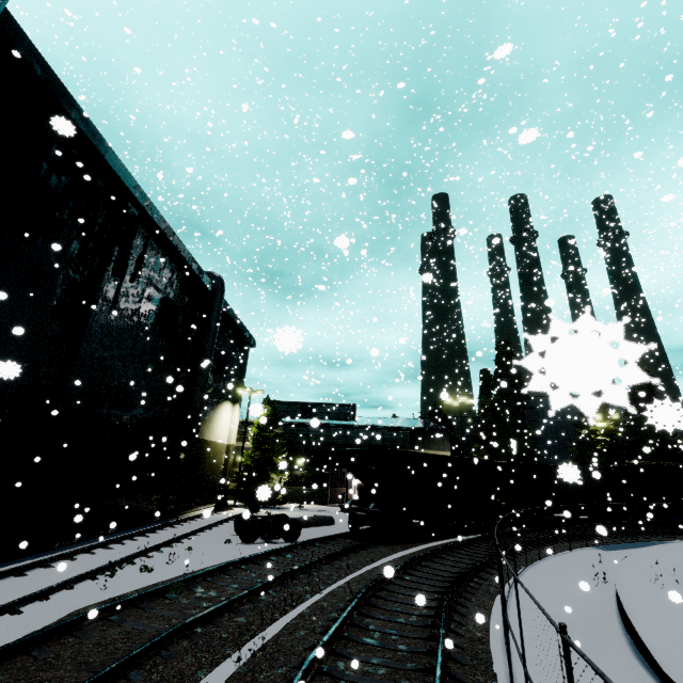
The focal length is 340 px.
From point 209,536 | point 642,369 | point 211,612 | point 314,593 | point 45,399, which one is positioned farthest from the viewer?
point 642,369

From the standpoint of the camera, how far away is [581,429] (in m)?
36.9

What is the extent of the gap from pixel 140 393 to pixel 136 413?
1093 millimetres

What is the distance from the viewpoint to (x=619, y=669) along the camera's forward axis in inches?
269

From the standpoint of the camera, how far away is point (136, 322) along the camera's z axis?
59.6 ft

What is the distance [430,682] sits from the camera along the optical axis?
18.7ft

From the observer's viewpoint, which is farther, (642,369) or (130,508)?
(642,369)

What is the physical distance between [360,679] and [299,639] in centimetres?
177

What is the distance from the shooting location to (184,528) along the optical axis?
1770 centimetres

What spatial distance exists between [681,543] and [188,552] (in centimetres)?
2776

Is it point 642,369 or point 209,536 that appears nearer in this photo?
point 209,536

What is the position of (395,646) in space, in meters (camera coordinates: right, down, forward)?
(1.08, 6.09, 6.82)

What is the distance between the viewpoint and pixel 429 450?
34.4 meters

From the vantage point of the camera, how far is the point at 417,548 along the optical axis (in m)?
16.5

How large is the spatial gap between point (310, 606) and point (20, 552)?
34.7ft

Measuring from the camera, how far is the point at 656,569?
552 inches

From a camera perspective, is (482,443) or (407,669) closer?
(407,669)

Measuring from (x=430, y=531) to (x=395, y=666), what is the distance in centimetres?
1509

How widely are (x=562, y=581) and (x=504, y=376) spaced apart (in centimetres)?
3417

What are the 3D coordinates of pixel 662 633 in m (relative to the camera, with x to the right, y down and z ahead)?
(7.47, 6.80, 7.96)

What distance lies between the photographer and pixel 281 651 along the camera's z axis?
6516mm

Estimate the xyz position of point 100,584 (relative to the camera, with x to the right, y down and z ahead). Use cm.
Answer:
(-665, 671, 944)

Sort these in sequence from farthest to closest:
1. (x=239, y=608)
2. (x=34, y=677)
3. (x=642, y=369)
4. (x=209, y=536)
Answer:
(x=642, y=369)
(x=209, y=536)
(x=239, y=608)
(x=34, y=677)
